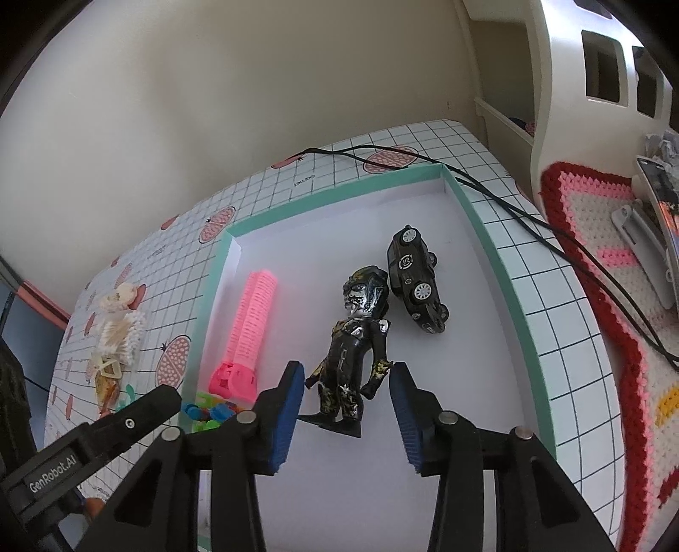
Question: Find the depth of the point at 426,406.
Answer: Close to 8.2 cm.

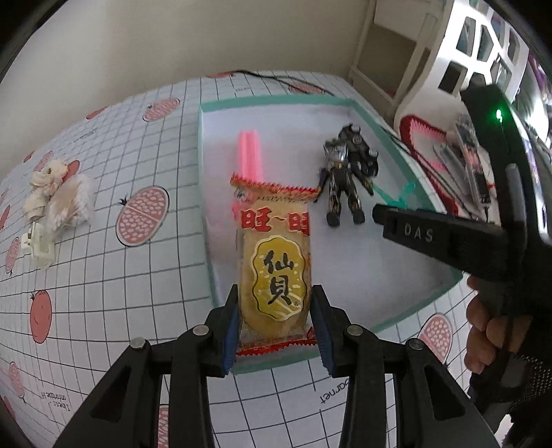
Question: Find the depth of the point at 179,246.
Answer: Close to 17.4 cm.

